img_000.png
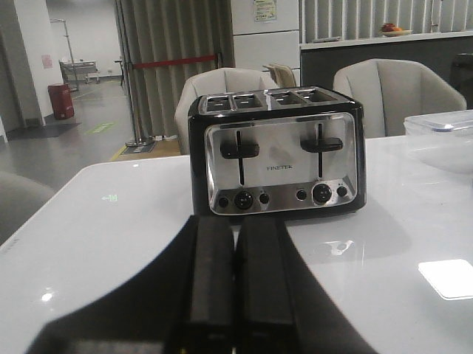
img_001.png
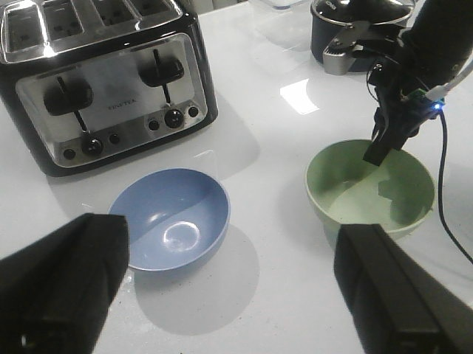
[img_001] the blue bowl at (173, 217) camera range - 44 cm.
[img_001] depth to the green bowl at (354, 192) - 44 cm.
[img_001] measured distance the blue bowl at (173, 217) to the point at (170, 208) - 1 cm.
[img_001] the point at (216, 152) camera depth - 53 cm.
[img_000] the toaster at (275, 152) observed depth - 51 cm.
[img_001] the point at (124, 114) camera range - 48 cm.
